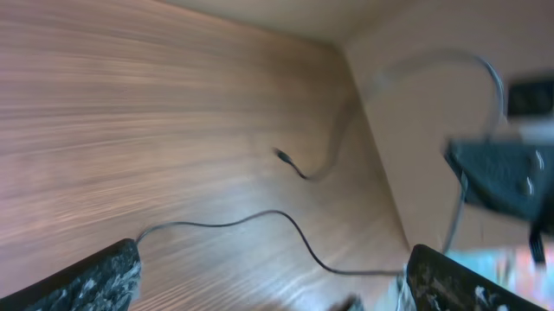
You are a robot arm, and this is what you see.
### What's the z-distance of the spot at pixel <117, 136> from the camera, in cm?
42.1 cm

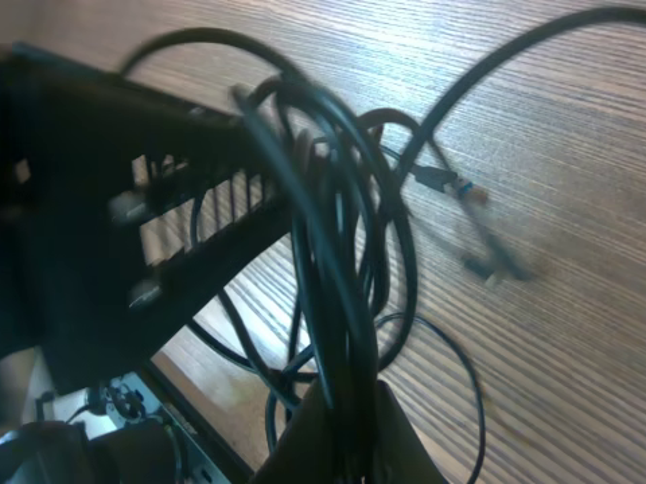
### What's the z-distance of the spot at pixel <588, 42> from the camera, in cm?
22.6 cm

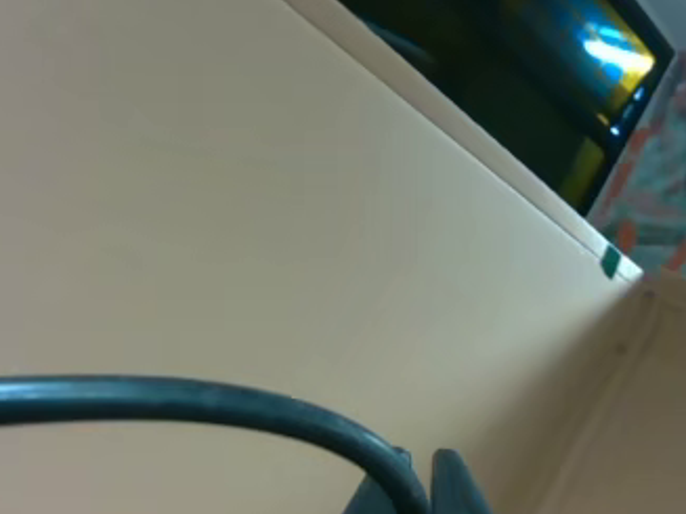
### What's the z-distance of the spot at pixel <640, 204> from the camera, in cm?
270.9 cm

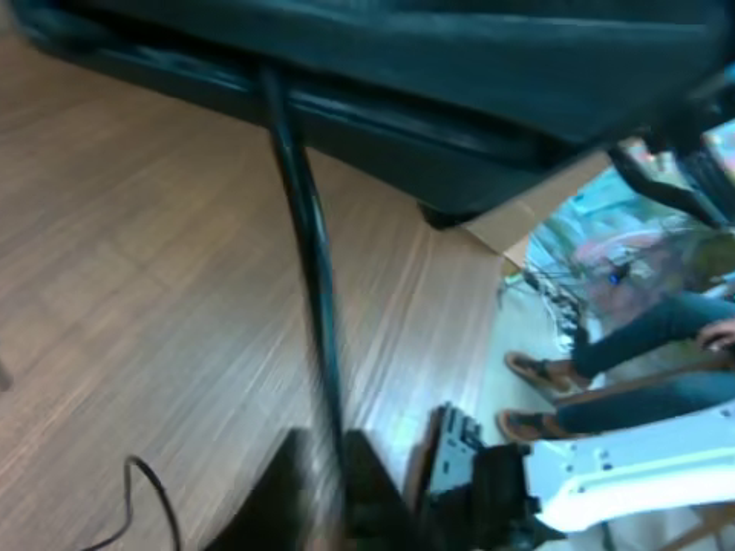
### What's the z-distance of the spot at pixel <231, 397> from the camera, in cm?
50.3 cm

